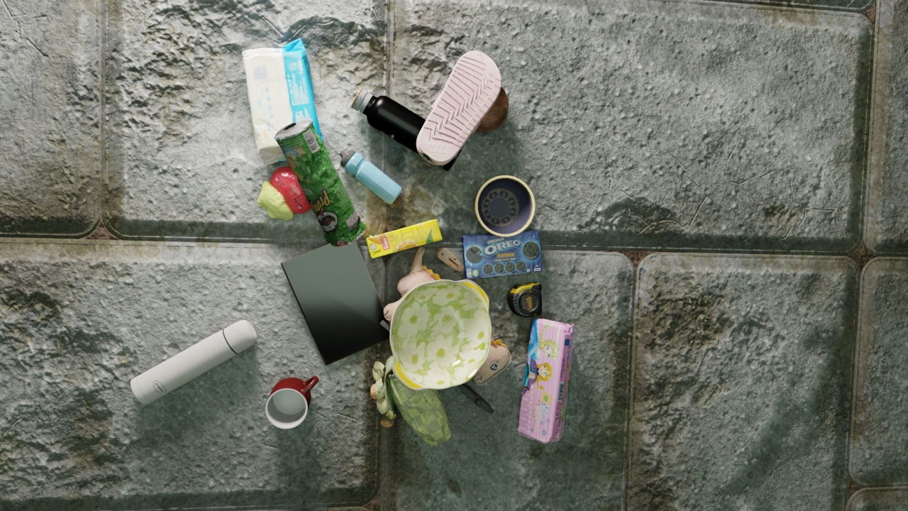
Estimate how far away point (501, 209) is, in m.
1.192
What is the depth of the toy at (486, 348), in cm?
122.2
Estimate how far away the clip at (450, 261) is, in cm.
122.4
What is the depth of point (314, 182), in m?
1.091
